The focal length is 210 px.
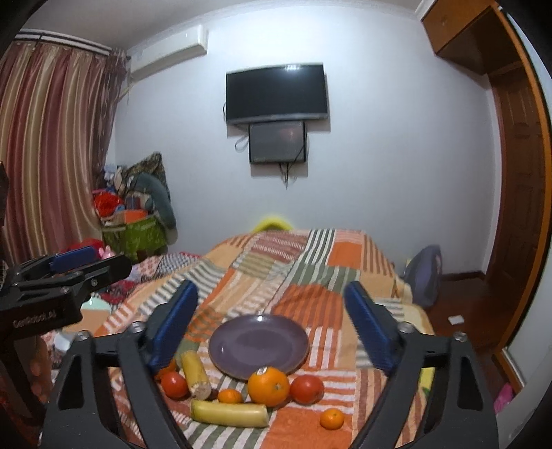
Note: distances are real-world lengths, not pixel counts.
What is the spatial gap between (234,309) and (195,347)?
0.141 metres

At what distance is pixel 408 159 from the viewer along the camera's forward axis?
4.083ft

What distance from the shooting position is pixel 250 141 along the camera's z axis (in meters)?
1.368

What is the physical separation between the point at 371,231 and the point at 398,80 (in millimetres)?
1207

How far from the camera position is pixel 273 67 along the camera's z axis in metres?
1.194

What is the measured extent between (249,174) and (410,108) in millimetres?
1341

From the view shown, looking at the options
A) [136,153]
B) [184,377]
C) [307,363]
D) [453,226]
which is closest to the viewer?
[184,377]

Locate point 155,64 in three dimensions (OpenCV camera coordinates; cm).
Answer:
(-104.5, -149.9, 130.0)

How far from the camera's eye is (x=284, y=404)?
9.28 inches

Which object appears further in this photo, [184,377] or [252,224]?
[252,224]

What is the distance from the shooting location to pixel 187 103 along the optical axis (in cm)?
144.1

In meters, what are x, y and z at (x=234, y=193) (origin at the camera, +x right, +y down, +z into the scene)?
(-0.267, -0.266, 1.572)

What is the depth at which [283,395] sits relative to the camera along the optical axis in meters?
0.228

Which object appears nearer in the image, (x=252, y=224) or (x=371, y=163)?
(x=371, y=163)

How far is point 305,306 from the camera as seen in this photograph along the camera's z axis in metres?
0.492

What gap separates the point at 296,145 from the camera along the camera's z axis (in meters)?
1.317

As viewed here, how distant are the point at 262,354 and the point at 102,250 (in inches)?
39.58

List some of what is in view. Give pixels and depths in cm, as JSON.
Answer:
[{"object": "plate", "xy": [221, 349], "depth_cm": 35.4}]
